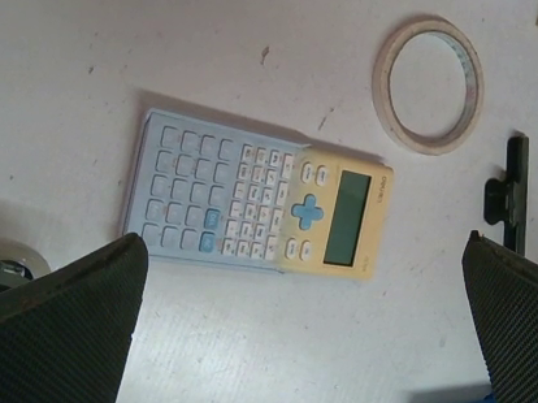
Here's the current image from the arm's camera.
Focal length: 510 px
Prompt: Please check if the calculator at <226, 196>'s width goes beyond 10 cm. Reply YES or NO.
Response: NO

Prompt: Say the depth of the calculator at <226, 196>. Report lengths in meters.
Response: about 0.284 m

